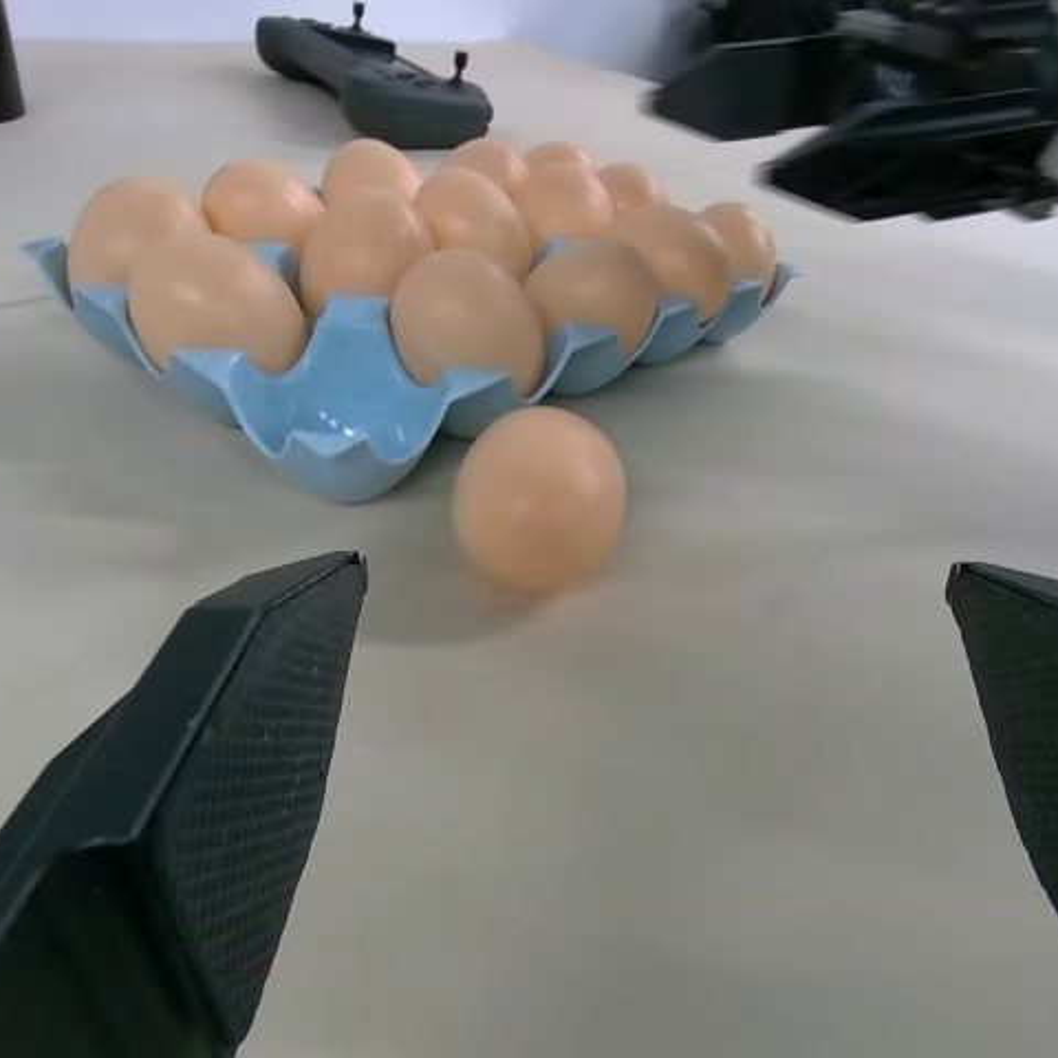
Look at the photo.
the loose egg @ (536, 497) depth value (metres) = 0.187
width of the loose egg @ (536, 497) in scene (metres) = 0.040
